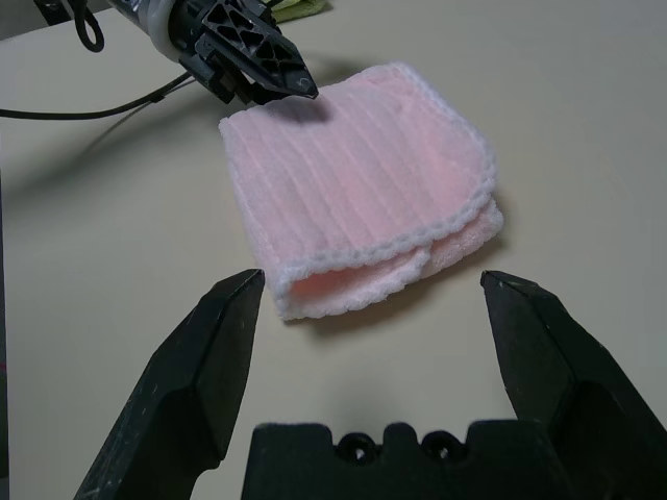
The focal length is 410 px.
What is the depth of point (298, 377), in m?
0.186
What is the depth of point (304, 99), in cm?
28.1
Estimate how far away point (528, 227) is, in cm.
23.0
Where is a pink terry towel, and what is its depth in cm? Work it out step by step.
Position in the image: (365, 182)
Edge pixels: (246, 228), (488, 146)
Size in pixels = √((488 - 246)² + (228 - 146)²) = 256 px
True size ≈ 14.0 cm
Distance = focal length × true size / size in pixels = 410 × 14.0 / 256 = 22.4 cm
